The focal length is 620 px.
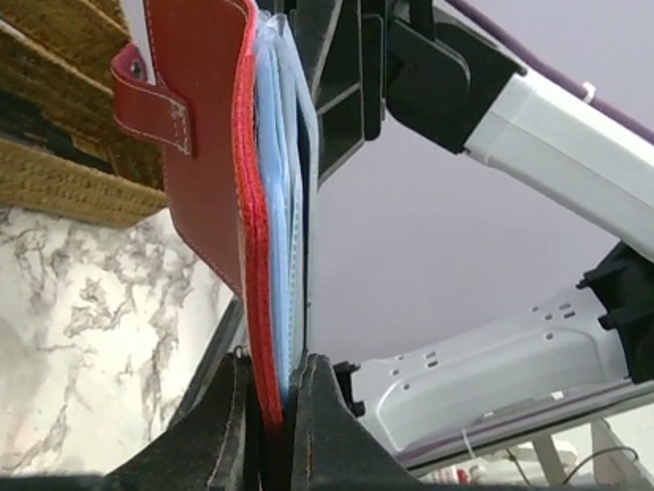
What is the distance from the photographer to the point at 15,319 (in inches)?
14.56

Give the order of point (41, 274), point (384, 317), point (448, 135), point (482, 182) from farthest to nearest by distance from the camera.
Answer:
point (384, 317) → point (482, 182) → point (41, 274) → point (448, 135)

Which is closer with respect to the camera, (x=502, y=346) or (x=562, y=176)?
(x=562, y=176)

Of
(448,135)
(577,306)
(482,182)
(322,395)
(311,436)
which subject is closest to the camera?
(311,436)

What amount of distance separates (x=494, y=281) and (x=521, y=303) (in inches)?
1.80

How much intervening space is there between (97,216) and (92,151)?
3.45 inches

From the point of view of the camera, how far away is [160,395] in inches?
19.46

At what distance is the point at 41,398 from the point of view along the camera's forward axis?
363 mm

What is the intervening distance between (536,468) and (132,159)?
2.374 feet

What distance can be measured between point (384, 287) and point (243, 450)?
700 mm

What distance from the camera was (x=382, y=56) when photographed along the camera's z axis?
260mm

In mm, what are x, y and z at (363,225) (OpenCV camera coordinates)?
(44, -23, 759)

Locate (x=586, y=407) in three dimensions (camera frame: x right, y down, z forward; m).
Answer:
(0.333, 0.208, 0.790)

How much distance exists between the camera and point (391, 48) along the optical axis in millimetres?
311

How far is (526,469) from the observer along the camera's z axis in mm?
910

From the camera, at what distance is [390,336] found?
80.5cm

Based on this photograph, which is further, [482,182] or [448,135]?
[482,182]

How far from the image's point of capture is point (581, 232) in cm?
73.6

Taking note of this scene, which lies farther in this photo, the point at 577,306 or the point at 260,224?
the point at 577,306

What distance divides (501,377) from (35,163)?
0.340 meters

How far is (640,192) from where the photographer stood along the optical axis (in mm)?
378

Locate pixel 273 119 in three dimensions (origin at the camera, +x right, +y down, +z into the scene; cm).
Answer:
(-1.0, -2.2, 11.2)
